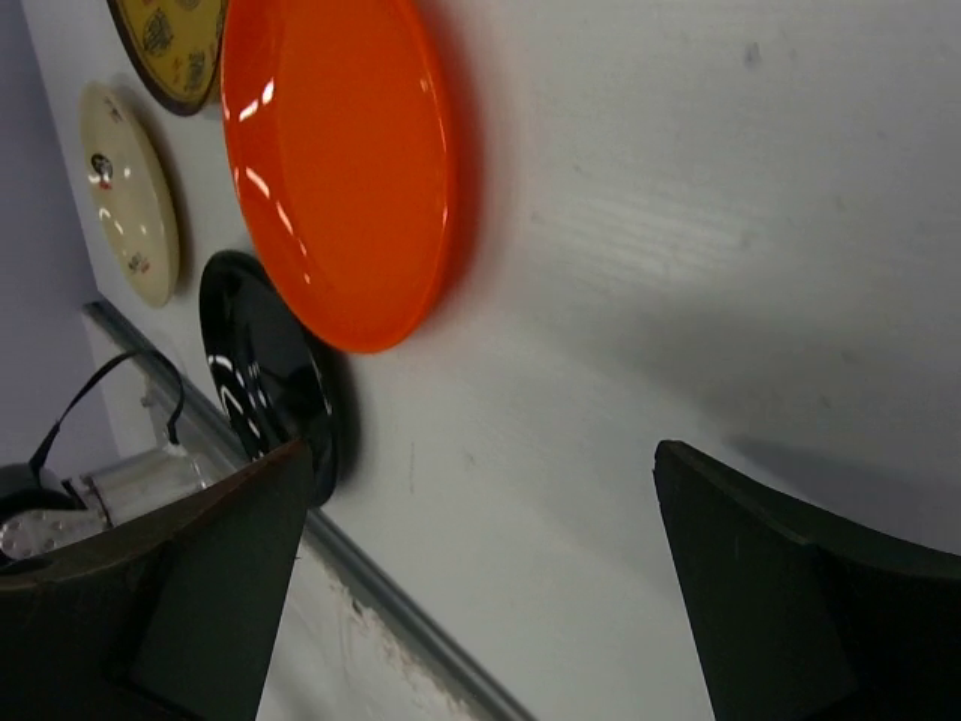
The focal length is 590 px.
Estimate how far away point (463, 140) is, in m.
0.19
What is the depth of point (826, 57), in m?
0.11
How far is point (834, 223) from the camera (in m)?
0.12
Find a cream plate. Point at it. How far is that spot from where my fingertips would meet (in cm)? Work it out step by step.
Where the fingertips would meet: at (479, 457), depth ≈ 14.9 cm
Cream plate: at (128, 187), depth ≈ 41.9 cm
Ahead = object depth − fingertip depth = 41.9 − 14.9 = 27.0 cm
Right of the fingertips ≈ -25.6 cm
Down from the fingertips ≈ -15.1 cm
Straight-line distance = √(ahead² + right² + down²) = √(27.0² + (-25.6)² + (-15.1)²) = 40.2 cm
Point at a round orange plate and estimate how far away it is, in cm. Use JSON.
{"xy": [341, 150], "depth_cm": 22.7}
